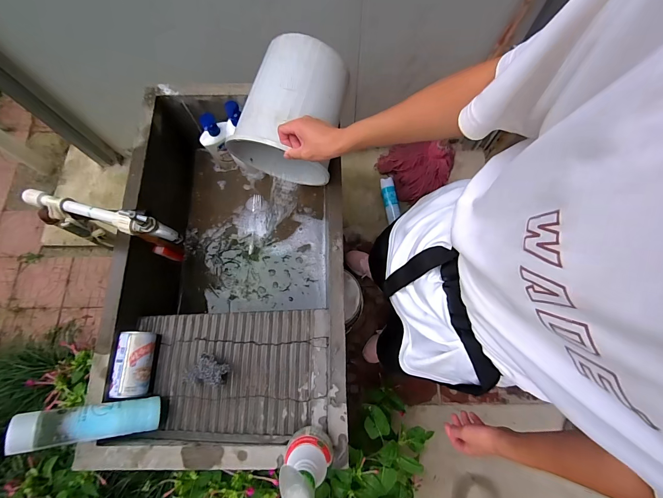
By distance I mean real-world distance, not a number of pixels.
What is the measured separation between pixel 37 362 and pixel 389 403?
1.47 meters

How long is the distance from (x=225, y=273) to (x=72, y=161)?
1.57 metres

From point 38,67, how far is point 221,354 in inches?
53.62

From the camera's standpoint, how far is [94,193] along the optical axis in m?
1.67

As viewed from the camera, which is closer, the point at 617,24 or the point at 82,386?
the point at 617,24

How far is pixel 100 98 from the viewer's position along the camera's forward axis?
139.4 centimetres

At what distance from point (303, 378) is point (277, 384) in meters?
0.05

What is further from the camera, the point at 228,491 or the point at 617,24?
the point at 228,491

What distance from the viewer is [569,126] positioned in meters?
0.22

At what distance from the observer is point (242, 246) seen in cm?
92.5

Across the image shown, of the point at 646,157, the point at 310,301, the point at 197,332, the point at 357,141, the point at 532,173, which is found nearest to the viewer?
the point at 646,157

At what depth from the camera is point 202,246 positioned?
928 mm

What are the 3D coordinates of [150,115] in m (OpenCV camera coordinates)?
(-0.458, -0.337, 0.808)

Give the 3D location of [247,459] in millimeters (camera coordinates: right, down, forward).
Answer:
(-152, 381, 576)

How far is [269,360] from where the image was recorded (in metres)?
0.64

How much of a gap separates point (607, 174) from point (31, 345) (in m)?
2.08

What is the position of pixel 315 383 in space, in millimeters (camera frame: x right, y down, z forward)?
(-32, 259, 614)

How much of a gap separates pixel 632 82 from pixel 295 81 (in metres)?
0.54

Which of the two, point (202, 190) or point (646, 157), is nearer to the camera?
point (646, 157)

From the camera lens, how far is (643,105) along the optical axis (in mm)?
172

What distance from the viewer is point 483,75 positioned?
1.232 ft

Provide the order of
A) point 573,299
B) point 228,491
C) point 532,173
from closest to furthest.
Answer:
point 573,299
point 532,173
point 228,491

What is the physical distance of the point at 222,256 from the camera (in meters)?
0.92
